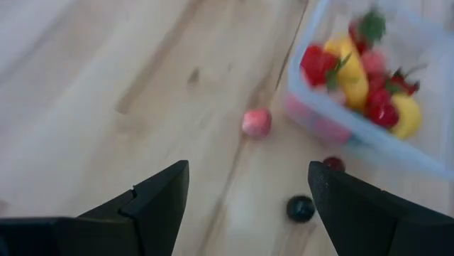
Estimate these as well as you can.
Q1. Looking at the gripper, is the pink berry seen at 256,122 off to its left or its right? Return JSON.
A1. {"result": "right"}

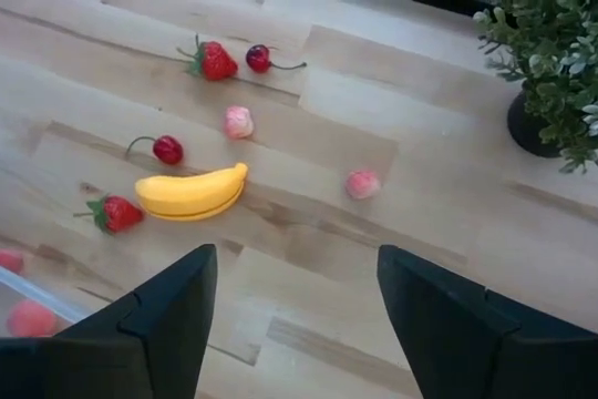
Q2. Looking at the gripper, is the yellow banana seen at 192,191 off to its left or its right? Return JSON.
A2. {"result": "left"}

